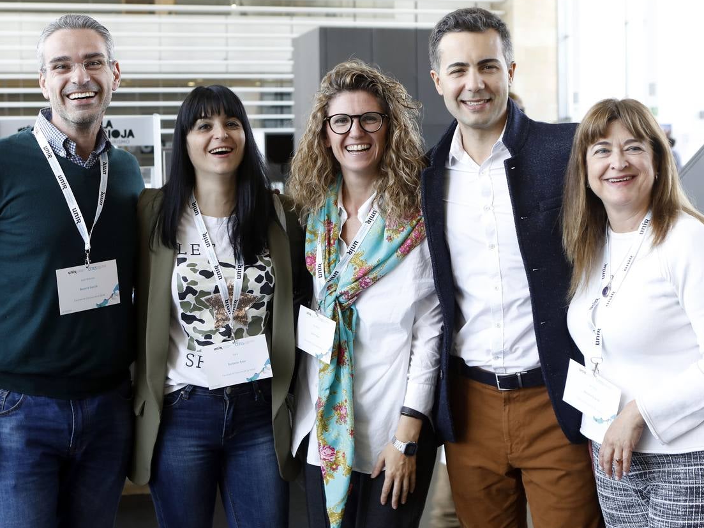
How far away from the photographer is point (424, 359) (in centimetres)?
213

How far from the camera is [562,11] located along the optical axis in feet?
47.2

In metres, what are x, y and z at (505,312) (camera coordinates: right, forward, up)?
(0.38, 2.12, -0.12)

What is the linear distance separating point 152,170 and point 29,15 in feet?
30.1

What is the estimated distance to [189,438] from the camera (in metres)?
2.13

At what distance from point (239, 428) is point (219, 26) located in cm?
1242

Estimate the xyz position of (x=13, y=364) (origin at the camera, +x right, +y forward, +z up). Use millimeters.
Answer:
(-787, 2010, -234)

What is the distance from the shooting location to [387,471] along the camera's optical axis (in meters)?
2.09

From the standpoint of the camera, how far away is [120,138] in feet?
17.2

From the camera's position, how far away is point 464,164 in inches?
87.4

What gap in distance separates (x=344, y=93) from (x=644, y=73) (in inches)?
423

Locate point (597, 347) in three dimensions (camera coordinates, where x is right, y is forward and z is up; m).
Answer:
(0.55, 1.94, -0.19)

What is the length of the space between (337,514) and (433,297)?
580 millimetres

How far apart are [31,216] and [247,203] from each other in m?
0.52

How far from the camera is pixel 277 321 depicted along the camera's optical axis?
217 centimetres

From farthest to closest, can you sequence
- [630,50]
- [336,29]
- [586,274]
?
[630,50], [336,29], [586,274]

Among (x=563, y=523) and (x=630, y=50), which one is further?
(x=630, y=50)

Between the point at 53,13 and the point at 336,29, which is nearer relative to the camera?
the point at 336,29

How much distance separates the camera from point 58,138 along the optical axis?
2.11m

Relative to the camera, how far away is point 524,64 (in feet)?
46.3

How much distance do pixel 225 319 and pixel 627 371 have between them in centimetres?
96

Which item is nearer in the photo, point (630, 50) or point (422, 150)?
point (422, 150)

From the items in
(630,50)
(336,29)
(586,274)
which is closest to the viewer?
(586,274)
